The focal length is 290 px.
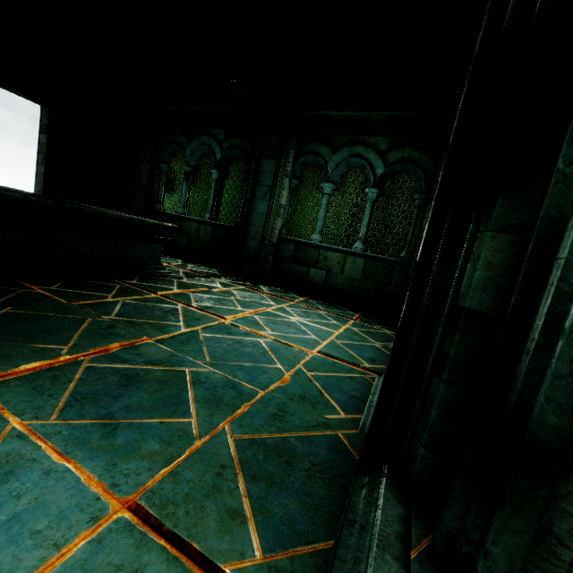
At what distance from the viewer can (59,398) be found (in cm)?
152

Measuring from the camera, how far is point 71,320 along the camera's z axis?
2420mm

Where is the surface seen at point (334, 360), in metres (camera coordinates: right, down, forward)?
(0.49, 0.75, 2.91)

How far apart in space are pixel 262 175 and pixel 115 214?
3.21 metres

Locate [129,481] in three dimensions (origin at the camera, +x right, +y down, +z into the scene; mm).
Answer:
(-625, 775, 1140)

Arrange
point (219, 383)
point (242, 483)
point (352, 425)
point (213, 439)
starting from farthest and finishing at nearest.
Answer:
point (219, 383), point (352, 425), point (213, 439), point (242, 483)

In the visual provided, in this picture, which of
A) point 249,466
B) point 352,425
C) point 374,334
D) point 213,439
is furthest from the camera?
point 374,334

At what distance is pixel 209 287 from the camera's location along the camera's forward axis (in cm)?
511

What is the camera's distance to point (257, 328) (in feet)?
11.2

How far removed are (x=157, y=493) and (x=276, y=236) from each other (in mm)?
5689

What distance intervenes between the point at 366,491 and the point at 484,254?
109 cm

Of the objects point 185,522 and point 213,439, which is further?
point 213,439

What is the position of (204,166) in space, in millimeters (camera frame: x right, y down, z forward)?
(-13135, -19165, 45938)

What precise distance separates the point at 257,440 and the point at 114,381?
0.98m

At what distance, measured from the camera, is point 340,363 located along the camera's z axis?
2879 millimetres

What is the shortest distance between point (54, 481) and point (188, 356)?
1.29 metres

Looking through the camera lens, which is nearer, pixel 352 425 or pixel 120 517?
pixel 120 517

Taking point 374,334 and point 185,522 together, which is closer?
point 185,522

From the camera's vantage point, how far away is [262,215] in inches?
250

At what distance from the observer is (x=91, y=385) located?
168 centimetres

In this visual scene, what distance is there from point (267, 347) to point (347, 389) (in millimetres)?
940

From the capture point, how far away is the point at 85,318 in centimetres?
254

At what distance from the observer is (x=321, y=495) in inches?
48.5
